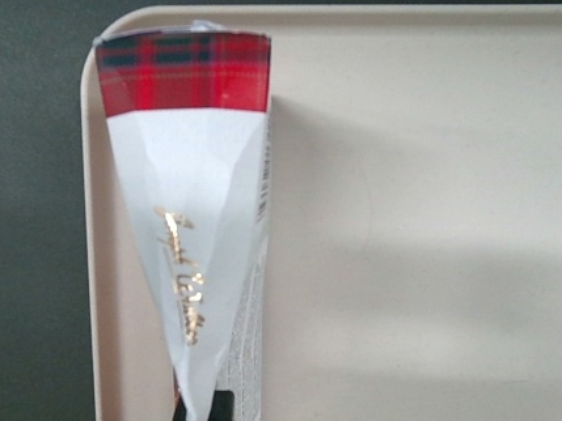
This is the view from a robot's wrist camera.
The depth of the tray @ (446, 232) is 22.9 cm.
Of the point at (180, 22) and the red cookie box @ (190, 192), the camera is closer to the red cookie box @ (190, 192).
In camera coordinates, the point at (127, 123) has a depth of 11.9 cm.
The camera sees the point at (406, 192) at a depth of 22.6 cm.
